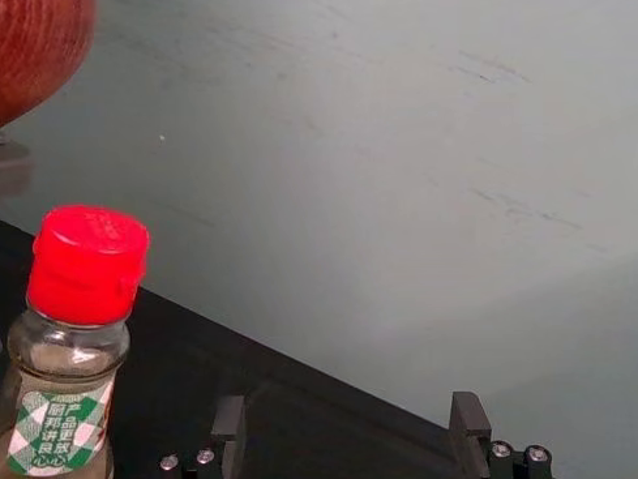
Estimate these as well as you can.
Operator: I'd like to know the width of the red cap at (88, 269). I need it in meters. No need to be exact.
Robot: 0.03 meters
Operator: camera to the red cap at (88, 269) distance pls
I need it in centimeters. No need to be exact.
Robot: 14 centimeters
